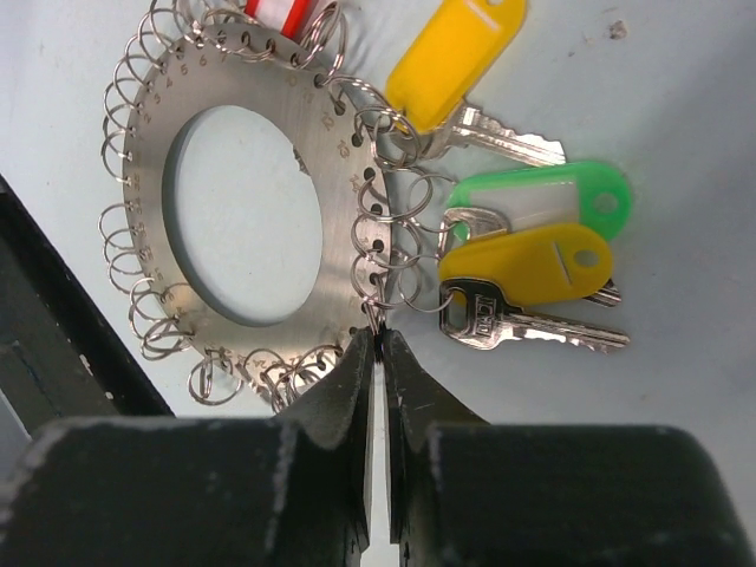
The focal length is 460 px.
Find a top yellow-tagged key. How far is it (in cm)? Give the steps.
Pixel: (468, 32)
Edge pixels: (425, 27), (482, 73)
Size in the image = √((482 − 425)² + (73 − 27)²) = 73 px
Physical size ≈ 2.1 cm
Depth = focal length × physical size ÷ size in the image = 460 × 2.1 ÷ 73 = 13.2 cm
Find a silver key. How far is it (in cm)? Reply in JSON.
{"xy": [494, 321], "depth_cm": 13.9}
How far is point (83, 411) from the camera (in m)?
0.290
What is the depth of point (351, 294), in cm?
16.0
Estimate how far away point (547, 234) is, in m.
0.122
